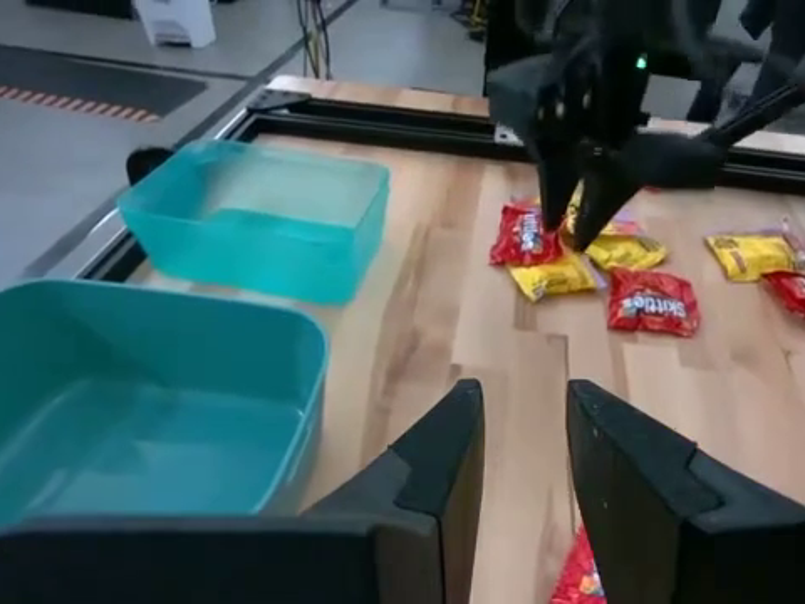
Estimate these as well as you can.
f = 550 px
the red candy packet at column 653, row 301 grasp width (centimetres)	7.5
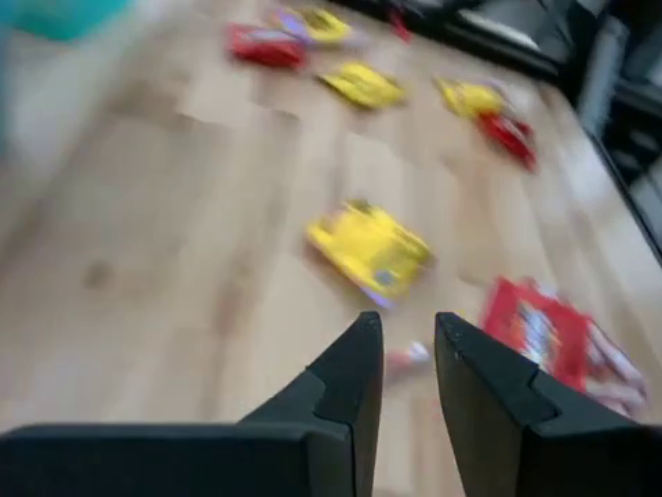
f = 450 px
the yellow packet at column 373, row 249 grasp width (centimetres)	6.6
